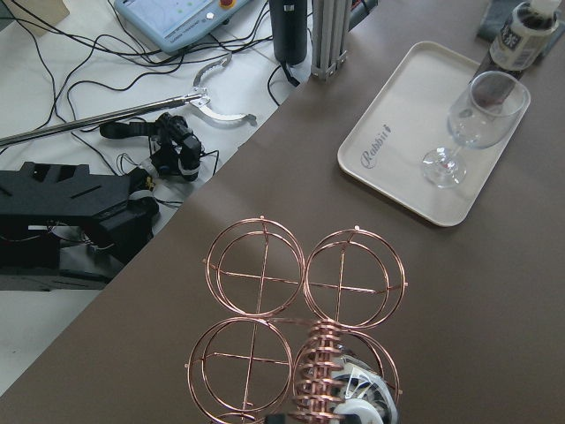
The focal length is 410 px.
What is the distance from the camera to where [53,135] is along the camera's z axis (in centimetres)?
84.8

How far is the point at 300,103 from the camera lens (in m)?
0.731

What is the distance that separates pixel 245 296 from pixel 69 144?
524 millimetres

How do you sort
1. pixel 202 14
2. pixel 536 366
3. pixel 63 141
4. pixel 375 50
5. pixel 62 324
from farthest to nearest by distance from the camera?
pixel 202 14 > pixel 63 141 > pixel 375 50 > pixel 62 324 > pixel 536 366

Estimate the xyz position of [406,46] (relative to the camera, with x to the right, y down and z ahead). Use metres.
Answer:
(0.232, -0.316, 0.771)

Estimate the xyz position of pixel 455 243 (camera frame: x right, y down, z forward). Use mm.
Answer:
(263, 44, 626)

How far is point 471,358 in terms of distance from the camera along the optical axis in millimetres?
564

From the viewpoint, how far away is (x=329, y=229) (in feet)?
2.102

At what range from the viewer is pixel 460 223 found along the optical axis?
637 millimetres

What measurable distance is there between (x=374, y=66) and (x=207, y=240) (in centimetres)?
43.9

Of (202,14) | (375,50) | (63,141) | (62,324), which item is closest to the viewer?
(62,324)

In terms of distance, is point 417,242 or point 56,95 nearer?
point 417,242

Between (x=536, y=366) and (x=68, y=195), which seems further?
(x=68, y=195)

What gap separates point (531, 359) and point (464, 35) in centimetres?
57.3

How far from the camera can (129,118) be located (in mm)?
878

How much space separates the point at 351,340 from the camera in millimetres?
578

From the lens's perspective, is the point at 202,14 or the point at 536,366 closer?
the point at 536,366

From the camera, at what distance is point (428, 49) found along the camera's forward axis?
76.4 centimetres

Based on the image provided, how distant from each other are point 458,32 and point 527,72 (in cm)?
14.5

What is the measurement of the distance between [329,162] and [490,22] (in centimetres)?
42.8

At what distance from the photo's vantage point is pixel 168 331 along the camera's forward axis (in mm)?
590

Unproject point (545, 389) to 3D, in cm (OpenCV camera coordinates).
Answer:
(35.0, 23.5, 54.5)

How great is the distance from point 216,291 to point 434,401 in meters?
0.336
